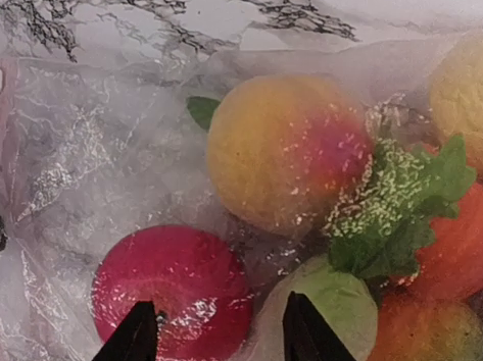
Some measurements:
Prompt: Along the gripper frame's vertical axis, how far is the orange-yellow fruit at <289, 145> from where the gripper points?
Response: Up: 27 mm

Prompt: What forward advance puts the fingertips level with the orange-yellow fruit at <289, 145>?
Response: Approx. 54 mm

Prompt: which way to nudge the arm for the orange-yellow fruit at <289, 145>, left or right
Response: Right

